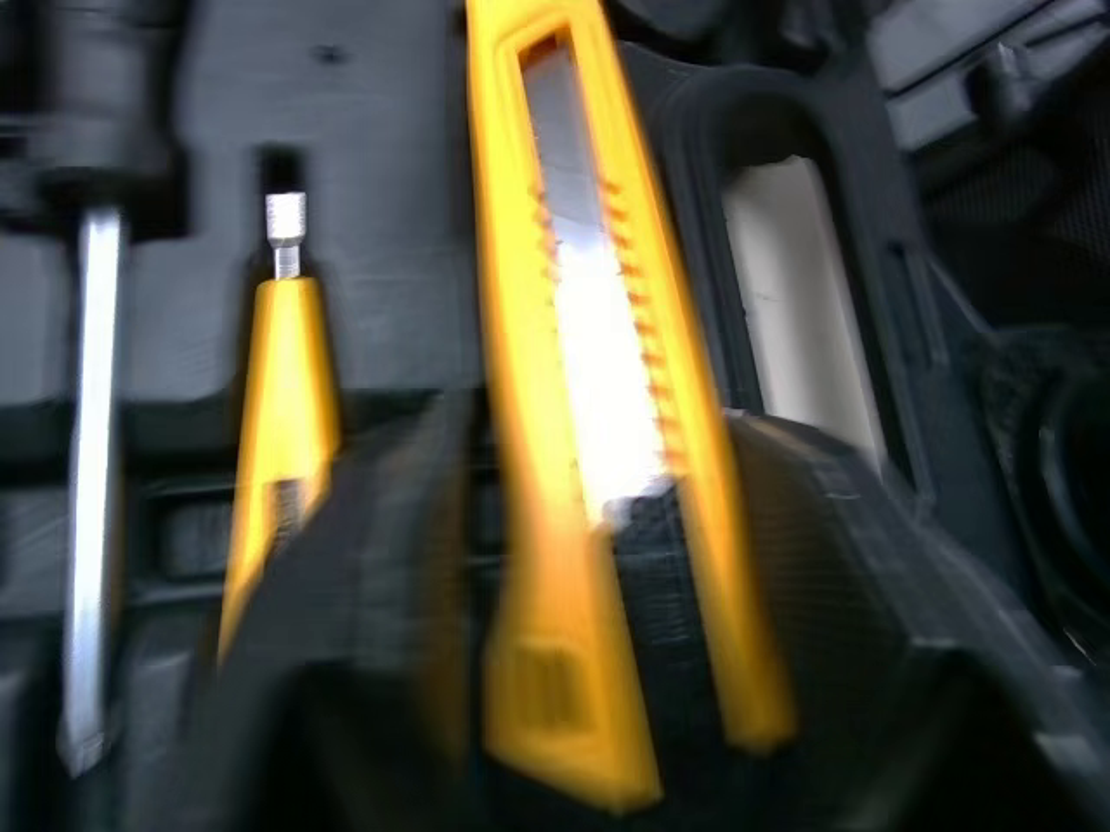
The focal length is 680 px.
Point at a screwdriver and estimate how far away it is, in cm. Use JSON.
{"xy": [290, 415], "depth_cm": 9.6}
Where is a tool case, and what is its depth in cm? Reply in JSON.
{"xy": [899, 602], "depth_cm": 5.9}
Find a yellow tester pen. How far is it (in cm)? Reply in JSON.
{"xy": [607, 411], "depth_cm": 9.1}
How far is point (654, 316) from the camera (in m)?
0.095
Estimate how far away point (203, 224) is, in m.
0.104
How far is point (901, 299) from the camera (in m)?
0.129
